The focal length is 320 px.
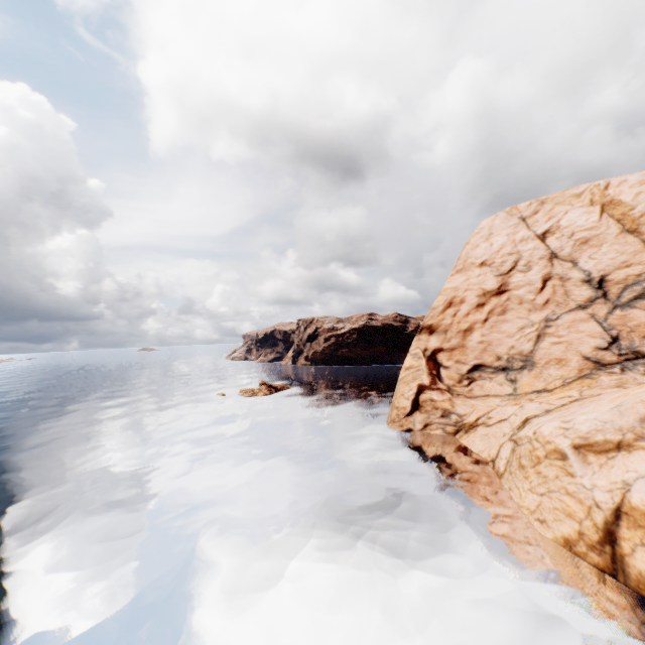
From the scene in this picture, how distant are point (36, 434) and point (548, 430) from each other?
5084cm

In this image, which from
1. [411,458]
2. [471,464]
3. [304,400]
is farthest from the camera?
[304,400]

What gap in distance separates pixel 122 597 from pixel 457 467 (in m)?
21.6

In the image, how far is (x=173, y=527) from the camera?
1819cm

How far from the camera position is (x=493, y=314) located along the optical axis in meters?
40.4

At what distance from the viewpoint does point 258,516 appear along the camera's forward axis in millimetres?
18922

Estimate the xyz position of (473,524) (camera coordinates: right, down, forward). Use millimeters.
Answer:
(8074, 10828, 17281)

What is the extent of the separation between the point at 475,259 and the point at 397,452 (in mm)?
30646

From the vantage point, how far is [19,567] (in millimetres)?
15414

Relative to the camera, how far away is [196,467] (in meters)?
26.5

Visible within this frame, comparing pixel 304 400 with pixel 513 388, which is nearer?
pixel 513 388

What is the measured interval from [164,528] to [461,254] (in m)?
47.0

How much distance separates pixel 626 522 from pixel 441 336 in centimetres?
3037

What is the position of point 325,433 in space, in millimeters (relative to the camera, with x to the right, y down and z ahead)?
(263, 11633, 33688)

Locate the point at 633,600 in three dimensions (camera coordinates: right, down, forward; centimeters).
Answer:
(1182, 1056, 1227)

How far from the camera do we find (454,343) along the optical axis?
4178cm

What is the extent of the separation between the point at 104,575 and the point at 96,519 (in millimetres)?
5883

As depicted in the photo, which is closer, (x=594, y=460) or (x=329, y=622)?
(x=329, y=622)

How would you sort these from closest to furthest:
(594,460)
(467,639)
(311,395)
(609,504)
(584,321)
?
(467,639) < (609,504) < (594,460) < (584,321) < (311,395)

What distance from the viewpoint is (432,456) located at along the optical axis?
87.6 ft

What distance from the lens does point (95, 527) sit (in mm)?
18516

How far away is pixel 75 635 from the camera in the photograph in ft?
38.6

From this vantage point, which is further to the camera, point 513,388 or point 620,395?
point 513,388
